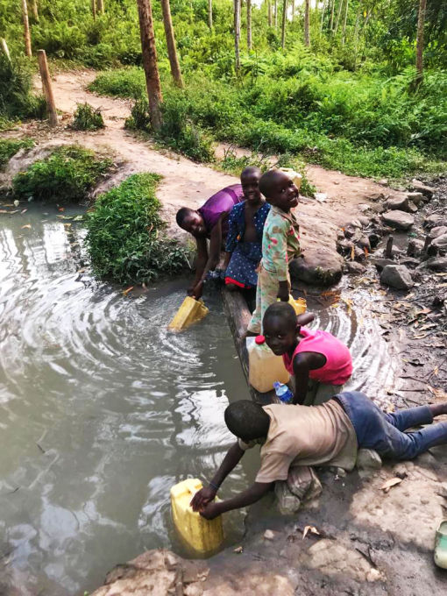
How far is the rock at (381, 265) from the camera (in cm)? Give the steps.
Edges: (371, 264), (397, 264)
Real size ≈ 30.0 cm
Size in pixels = 397 - 371 = 26 px
Focal length ≈ 460 px
Distance = focal length · real size / size in pixels = 460 · 30.0 / 26 = 530.8 cm
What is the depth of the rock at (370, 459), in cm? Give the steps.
Edges: (356, 462), (382, 462)
Real size ≈ 13.8 cm
Size in pixels = 382 - 356 = 26 px
Distance = focal length · real size / size in pixels = 460 · 13.8 / 26 = 244.2 cm
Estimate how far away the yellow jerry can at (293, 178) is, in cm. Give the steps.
Edges: (280, 167), (300, 188)
Real size ≈ 26.1 cm
Size in pixels = √((300 - 280)² + (188 - 167)²) = 29 px
Distance = focal length · real size / size in pixels = 460 · 26.1 / 29 = 414.0 cm
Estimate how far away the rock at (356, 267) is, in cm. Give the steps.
Edges: (345, 265), (365, 270)
Real size ≈ 24.0 cm
Size in pixels = √((365 - 345)² + (270 - 265)²) = 21 px
Distance = focal length · real size / size in pixels = 460 · 24.0 / 21 = 525.7 cm
